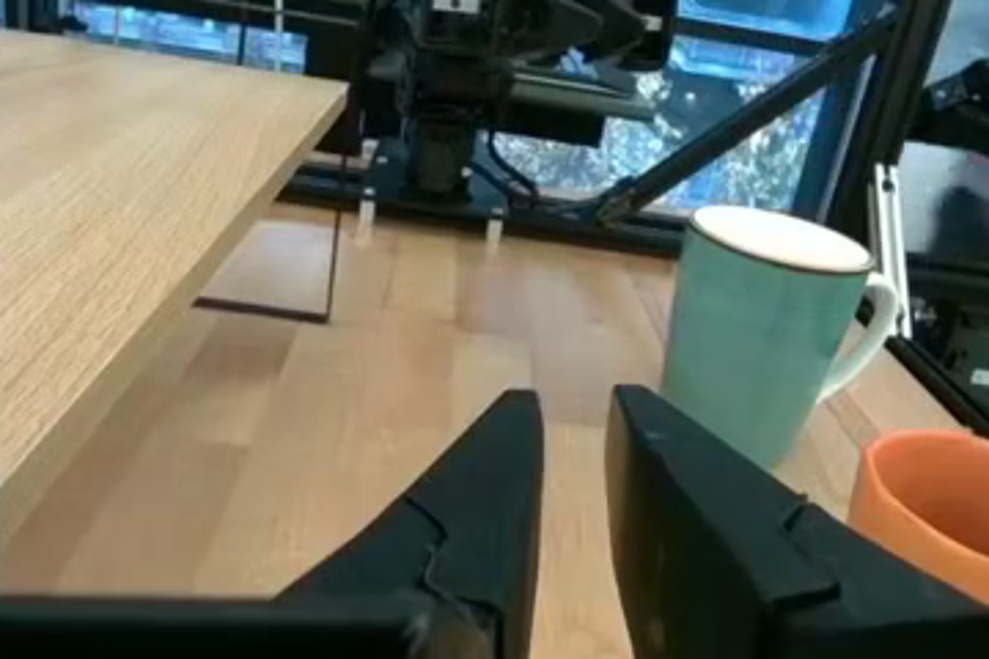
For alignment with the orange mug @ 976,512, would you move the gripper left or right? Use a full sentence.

With the gripper as reference, the orange mug @ 976,512 sits to the right.

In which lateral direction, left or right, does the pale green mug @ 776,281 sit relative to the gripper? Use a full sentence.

With respect to the fingers, the pale green mug @ 776,281 is located on the right.

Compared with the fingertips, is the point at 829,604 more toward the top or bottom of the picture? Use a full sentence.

The point at 829,604 is closer to the bottom edge than the fingertips.

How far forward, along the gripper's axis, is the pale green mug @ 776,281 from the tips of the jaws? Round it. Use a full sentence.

Measured along the approach axis, the fingertips are short of the pale green mug @ 776,281 by 28cm.

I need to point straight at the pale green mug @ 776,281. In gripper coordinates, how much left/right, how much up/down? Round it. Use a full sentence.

The alignment correction needed for the pale green mug @ 776,281 in the end effector's frame is 12cm to the right and 9cm down.

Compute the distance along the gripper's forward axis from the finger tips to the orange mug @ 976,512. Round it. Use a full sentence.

The fingertips would draw even with the orange mug @ 976,512 after a forward move of 17cm.

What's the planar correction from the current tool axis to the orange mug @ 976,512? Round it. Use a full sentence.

Aligning the claw with the orange mug @ 976,512 in gripper coordinates takes 16cm to the right and 13cm down.

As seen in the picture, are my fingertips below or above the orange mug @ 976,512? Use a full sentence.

In the picture, the fingertips are above the orange mug @ 976,512.

